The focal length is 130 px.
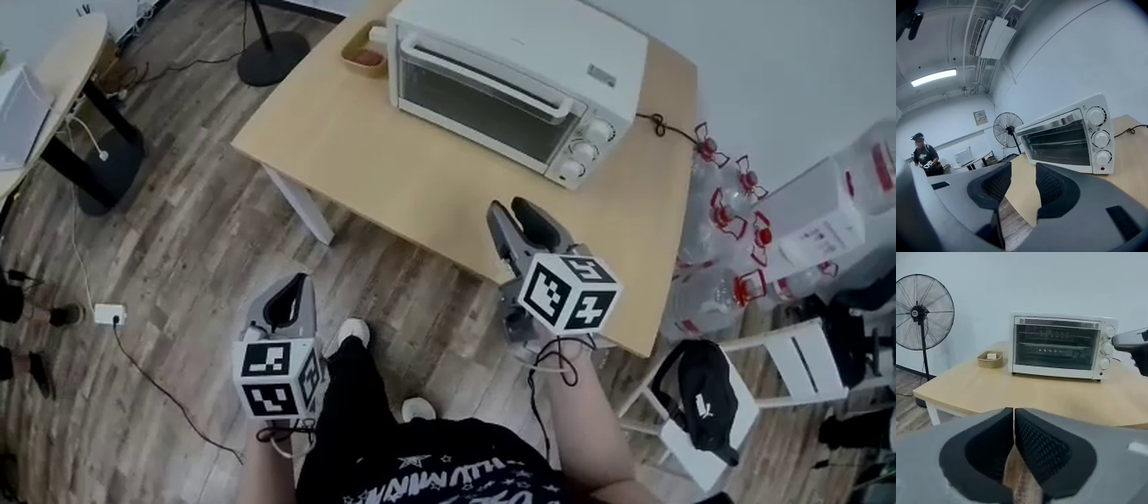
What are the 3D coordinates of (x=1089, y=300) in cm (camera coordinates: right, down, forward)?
(71.8, -75.9, 106.9)

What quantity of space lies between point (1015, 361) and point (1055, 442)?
465mm

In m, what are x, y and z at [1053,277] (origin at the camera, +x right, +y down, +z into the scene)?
(0.344, -0.993, 1.027)

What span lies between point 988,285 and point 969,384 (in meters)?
1.247

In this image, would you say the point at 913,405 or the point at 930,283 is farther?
the point at 913,405

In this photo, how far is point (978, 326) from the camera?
1342mm

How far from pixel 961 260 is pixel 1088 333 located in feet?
5.514

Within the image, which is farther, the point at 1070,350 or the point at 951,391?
the point at 1070,350

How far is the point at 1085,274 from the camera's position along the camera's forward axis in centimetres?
96.2

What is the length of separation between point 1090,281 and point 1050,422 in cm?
150.3

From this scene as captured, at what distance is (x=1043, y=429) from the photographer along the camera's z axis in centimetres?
8.2

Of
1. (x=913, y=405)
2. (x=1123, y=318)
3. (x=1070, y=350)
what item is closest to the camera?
(x=1070, y=350)

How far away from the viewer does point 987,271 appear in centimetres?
106.9

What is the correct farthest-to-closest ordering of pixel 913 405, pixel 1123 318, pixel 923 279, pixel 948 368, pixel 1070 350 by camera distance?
pixel 948 368 > pixel 913 405 > pixel 1123 318 > pixel 923 279 > pixel 1070 350

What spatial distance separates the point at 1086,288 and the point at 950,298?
1.406 m

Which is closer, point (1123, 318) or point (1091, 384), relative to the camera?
point (1091, 384)

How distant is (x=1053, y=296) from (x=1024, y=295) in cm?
30.3

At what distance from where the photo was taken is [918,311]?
922 millimetres

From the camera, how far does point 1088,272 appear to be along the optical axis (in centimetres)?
94.9

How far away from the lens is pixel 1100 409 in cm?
37.4

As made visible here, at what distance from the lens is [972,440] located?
7.0 centimetres

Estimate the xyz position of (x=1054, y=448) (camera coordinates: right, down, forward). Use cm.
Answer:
(1.9, 4.3, 7.5)

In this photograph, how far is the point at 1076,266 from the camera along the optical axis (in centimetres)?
94.3
